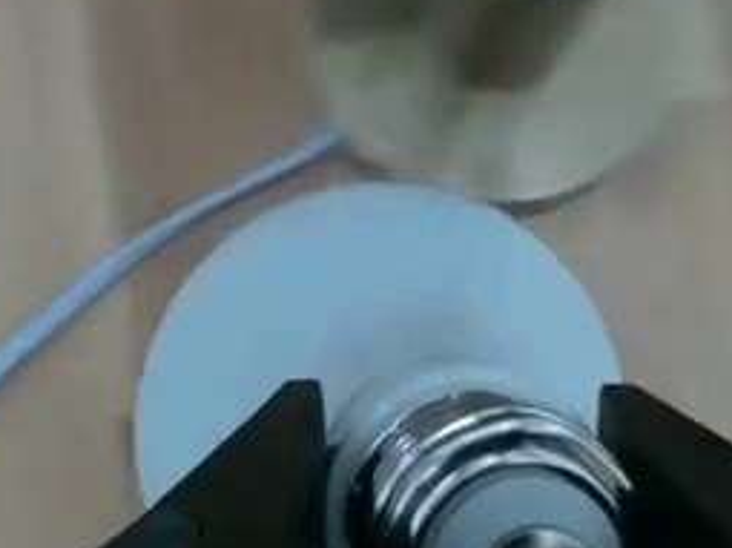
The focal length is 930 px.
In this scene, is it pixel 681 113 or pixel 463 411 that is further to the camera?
pixel 681 113

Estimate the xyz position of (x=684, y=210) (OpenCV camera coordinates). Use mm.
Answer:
(85, -17, 247)

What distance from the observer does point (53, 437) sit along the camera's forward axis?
0.756 ft

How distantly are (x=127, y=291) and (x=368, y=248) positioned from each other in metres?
0.099

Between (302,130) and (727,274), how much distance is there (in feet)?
0.390

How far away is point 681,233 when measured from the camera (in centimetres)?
24.6

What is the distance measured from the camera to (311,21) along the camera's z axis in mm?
248

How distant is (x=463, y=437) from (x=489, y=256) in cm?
7.8

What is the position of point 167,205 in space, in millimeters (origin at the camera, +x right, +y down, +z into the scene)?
(-51, -18, 239)

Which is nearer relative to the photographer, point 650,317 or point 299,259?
point 299,259

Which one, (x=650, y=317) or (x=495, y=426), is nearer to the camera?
(x=495, y=426)

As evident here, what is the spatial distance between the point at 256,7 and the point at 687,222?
129 mm

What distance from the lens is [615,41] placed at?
9.93 inches

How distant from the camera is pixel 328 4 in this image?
0.817 ft

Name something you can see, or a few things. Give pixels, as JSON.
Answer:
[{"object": "lightbulb", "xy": [374, 351]}]

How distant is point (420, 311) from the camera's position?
0.496ft

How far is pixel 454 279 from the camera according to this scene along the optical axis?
0.156m

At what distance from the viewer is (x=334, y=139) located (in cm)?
24.4
